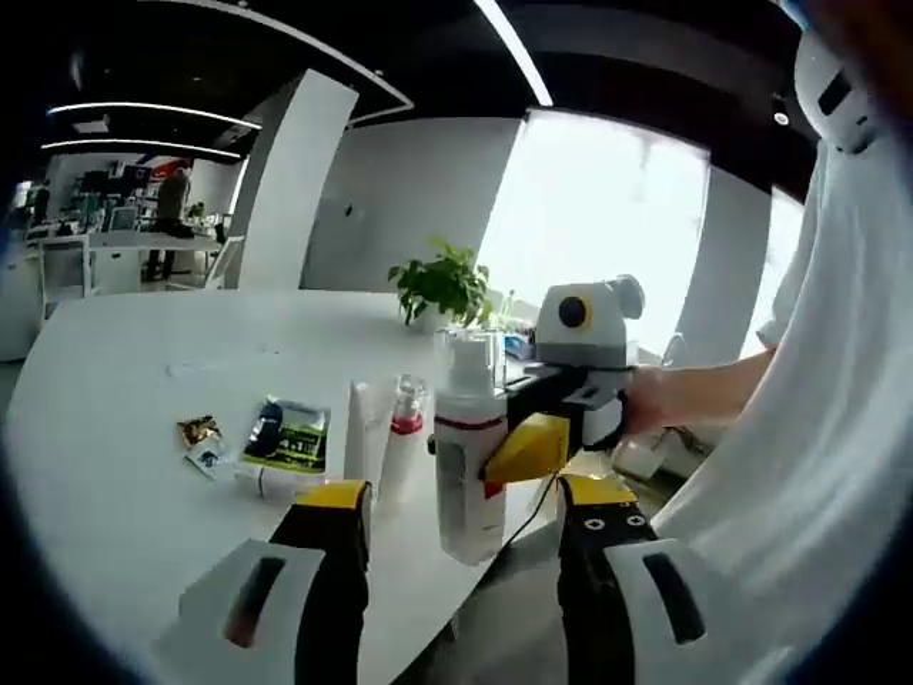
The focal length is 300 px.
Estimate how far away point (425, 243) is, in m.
2.81
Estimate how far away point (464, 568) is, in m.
0.27
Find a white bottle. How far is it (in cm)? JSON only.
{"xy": [471, 410], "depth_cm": 12.7}
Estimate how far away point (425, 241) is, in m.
2.81
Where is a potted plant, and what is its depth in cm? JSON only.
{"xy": [445, 288], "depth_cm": 102.6}
